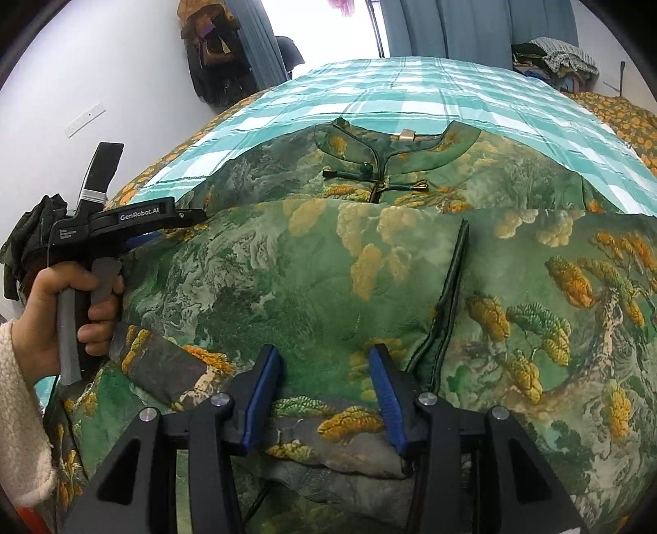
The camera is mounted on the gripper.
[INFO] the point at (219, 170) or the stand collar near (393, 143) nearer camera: the stand collar near (393, 143)
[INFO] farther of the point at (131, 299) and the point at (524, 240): the point at (131, 299)
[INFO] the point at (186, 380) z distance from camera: 11.1 cm
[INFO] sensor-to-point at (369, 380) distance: 9.8 cm
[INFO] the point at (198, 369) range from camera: 11.5 cm
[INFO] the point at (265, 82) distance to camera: 167.4 cm
